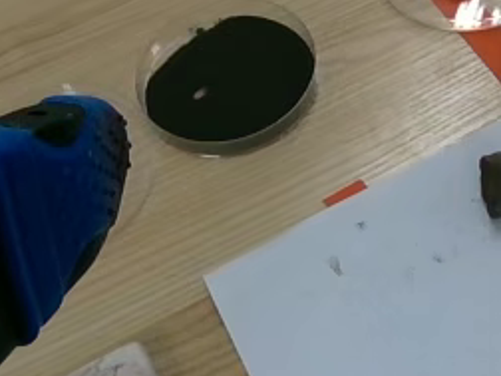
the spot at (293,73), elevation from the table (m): 0.00
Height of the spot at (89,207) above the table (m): 0.21
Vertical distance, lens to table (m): 0.30
